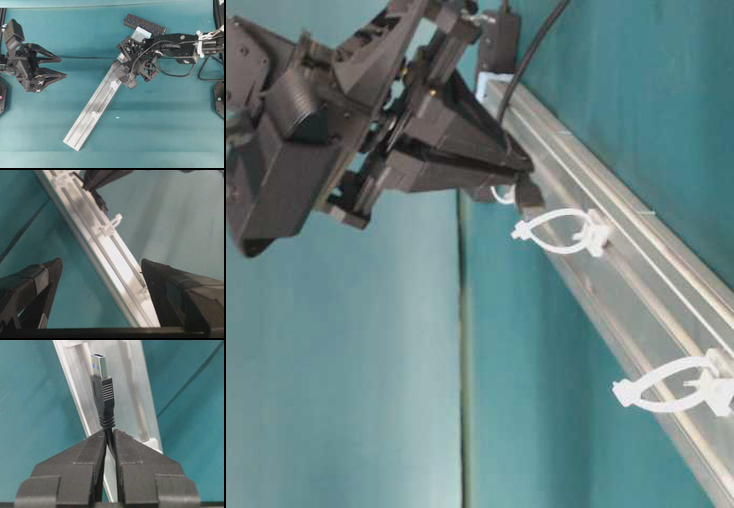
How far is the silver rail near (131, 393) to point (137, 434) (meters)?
0.040
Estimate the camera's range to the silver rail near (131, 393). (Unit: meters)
0.195
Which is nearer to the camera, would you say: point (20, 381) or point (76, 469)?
point (76, 469)
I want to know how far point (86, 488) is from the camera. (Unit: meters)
0.081
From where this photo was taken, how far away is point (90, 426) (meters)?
0.199
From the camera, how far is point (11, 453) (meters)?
0.197
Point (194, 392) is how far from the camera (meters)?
0.225
